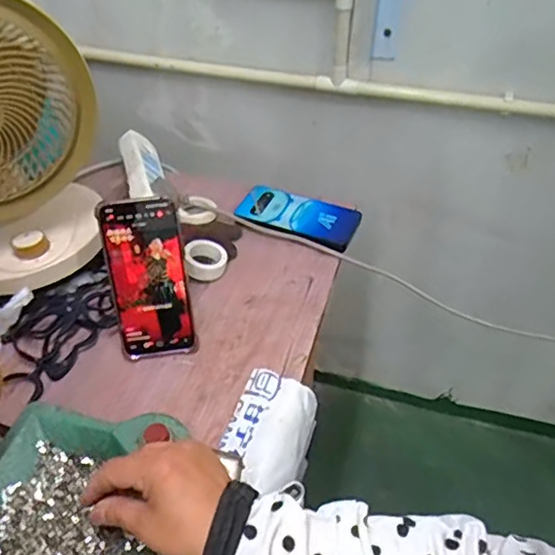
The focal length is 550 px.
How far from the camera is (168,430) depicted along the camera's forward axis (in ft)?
1.431

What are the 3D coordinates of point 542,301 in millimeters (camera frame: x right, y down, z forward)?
(525, 47, 1096)

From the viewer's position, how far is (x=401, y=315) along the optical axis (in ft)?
4.094

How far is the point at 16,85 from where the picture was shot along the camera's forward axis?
0.519m

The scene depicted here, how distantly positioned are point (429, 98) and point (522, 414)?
85.0 cm

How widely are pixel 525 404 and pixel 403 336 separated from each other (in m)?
0.327

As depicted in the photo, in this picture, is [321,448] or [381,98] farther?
[321,448]

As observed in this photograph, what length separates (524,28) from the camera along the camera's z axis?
0.705 meters

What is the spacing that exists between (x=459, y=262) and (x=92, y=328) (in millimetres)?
760

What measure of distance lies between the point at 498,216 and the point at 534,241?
8.7 centimetres

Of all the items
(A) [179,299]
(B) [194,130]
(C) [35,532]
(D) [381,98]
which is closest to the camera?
(C) [35,532]

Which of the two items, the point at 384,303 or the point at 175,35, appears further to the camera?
the point at 384,303

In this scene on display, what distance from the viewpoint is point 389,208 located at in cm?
105.7

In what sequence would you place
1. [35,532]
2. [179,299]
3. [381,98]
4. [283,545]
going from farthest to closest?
[381,98], [179,299], [35,532], [283,545]

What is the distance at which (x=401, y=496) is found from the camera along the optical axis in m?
1.310

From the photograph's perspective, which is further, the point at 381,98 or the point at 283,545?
the point at 381,98

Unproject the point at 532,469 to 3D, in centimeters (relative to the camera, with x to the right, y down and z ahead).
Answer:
(61.5, 46.3, 133.2)

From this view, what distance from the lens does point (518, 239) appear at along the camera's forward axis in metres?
1.030

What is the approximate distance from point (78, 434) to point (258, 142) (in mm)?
674

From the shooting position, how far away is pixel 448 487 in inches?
52.38

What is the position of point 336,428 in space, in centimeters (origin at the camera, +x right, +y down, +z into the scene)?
(14.7, 37.4, 137.0)

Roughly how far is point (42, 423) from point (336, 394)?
1.035 metres

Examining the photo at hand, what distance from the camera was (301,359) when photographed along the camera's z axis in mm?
590
